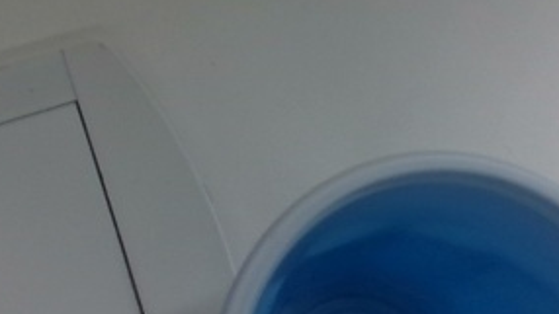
Taking 0.1 meters as the threshold, is the spot at pixel (85, 67) beyond it from the camera? Yes
What is the distance between the camera and the spot at pixel (96, 199)? 0.216 meters
What is the distance between the camera and the spot at pixel (59, 252)? 0.212 meters
need distance the spot at pixel (92, 164) to the spot at pixel (520, 129) 0.107 meters
How far away from the viewer does the spot at pixel (520, 129) sit? 0.223 meters
depth from camera for the spot at pixel (270, 158) 0.221 meters
From this vantage point, how far off is the spot at pixel (468, 151)? 0.222 meters
